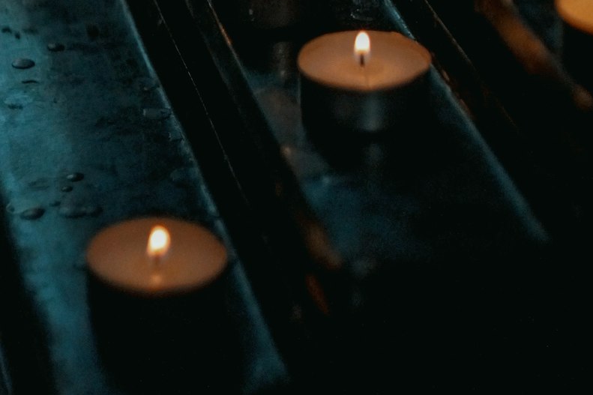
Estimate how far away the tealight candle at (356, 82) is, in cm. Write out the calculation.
Edge pixels: (297, 66), (431, 66)
Physical span: about 3.9 cm
Span in the image = 431 - 297 = 134 px
Focal length: about 2580 px
Distance = focal length * physical span / span in the image = 2580 * 3.9 / 134 = 75.1 cm
